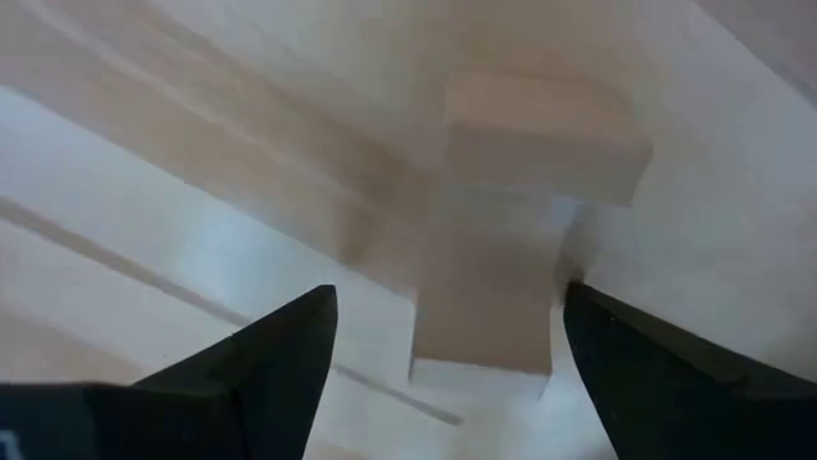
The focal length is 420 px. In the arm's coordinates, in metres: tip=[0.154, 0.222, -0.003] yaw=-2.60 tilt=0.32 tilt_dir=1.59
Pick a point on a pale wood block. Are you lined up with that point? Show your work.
Pale wood block: at (511, 243)
Spot straight below the gripper: (453, 302)
Offset right in the image: about 0.013 m
Offset up in the image: about 0.014 m
Image right, in the arm's axes = (cos(yaw), sin(yaw)) = (cos(-2.60), sin(-2.60)) = (-0.857, -0.516)
Image up, in the arm's axes = (-sin(yaw), cos(yaw)) = (0.516, -0.857)
Move = offset right * image right + offset up * image up = 0.013 * (-0.857, -0.516) + 0.014 * (0.516, -0.857) = (-0.004, -0.019) m
Target = tip + move = (0.154, 0.222) + (-0.004, -0.019) = (0.150, 0.203) m
Length of the move = sqrt((-0.004)^2 + (-0.019)^2) = 0.019 m
Lined up (within 0.02 m)? 0.019 < 0.02, so yes
